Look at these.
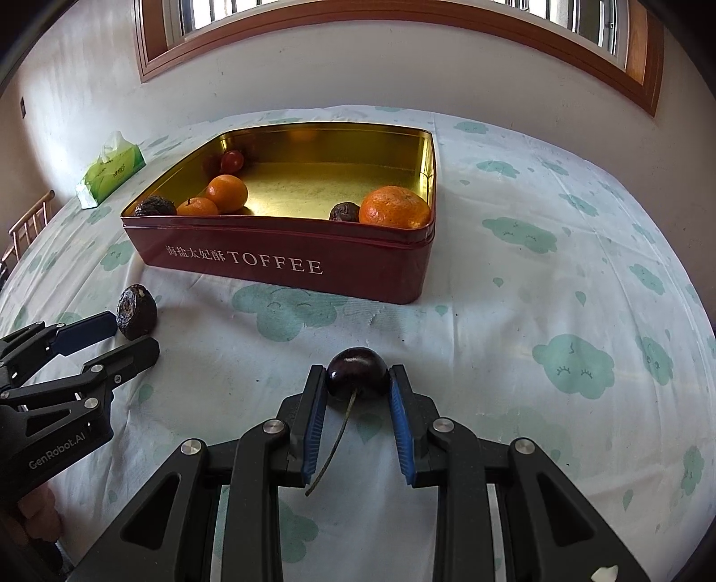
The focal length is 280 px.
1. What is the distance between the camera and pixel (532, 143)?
approximately 371 millimeters
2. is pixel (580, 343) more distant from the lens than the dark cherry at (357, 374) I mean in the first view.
yes
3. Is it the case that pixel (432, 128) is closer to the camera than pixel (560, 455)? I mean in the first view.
no
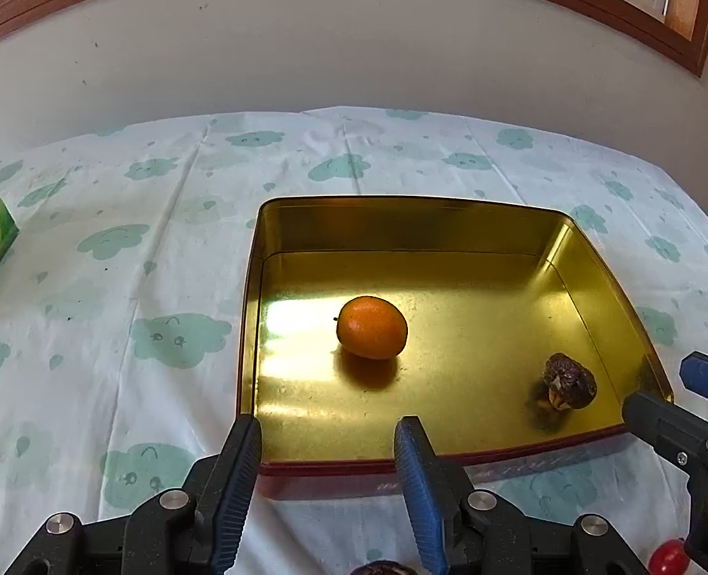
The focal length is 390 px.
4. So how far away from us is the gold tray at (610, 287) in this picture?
approximately 228 millimeters
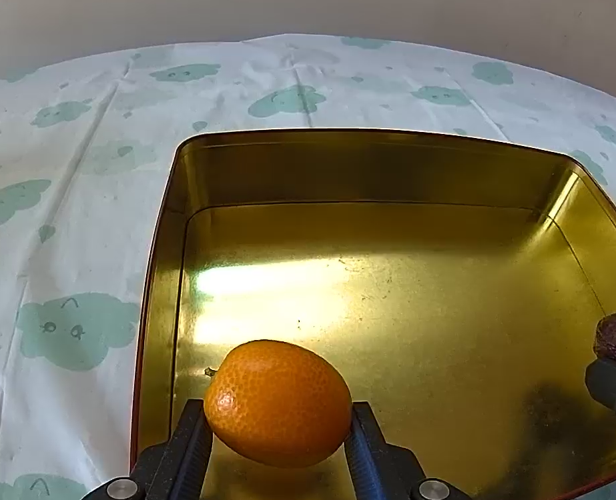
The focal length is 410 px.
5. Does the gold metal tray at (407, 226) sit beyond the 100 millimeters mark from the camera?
yes
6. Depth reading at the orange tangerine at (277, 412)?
approximately 95 millimeters
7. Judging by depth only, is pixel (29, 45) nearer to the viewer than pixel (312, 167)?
no
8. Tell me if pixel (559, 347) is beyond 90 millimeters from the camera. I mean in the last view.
yes
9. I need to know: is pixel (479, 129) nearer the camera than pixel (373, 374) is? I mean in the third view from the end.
no
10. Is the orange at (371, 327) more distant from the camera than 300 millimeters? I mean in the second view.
no
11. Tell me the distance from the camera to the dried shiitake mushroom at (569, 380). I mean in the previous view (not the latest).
approximately 197 millimeters
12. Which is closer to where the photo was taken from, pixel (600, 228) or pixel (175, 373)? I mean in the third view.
pixel (175, 373)
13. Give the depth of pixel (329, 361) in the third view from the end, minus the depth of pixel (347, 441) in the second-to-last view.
-56 millimeters
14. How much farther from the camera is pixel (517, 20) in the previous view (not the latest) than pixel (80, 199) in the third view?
271 millimeters
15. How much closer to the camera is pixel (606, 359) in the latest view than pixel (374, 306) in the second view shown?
84 millimeters
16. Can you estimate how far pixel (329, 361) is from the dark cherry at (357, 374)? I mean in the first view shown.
approximately 30 millimeters
